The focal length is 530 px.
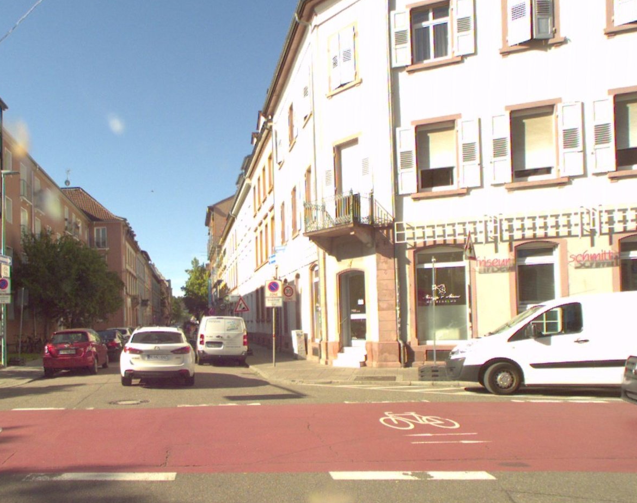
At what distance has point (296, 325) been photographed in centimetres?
2287

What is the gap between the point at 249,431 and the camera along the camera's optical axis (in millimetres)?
6795

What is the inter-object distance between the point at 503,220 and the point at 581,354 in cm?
621

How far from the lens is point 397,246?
1663 cm

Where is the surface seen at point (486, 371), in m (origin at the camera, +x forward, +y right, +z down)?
(11.14, 3.14, 2.37)

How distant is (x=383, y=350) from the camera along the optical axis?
53.8ft

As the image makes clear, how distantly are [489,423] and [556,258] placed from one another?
9.84 metres

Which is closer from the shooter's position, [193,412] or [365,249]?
[193,412]

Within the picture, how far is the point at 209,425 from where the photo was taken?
714 cm

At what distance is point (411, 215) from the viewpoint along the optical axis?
55.4 feet

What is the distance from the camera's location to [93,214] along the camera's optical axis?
53.2 metres

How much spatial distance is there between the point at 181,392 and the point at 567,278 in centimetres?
1091

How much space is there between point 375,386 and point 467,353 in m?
2.16

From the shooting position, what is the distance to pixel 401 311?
16.6m

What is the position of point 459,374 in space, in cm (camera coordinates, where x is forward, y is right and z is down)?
(1121, 268, 246)

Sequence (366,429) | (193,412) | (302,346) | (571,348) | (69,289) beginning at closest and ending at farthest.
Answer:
(366,429), (193,412), (571,348), (302,346), (69,289)

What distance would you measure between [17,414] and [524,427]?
24.4ft

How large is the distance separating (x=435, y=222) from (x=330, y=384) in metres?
6.26

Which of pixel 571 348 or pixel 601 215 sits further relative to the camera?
pixel 601 215

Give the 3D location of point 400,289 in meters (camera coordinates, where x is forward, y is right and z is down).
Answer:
(16.65, 2.28, 1.17)

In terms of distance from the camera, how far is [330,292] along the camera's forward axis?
1792 cm

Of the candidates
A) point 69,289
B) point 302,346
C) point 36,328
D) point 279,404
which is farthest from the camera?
point 36,328

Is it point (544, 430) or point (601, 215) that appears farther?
point (601, 215)
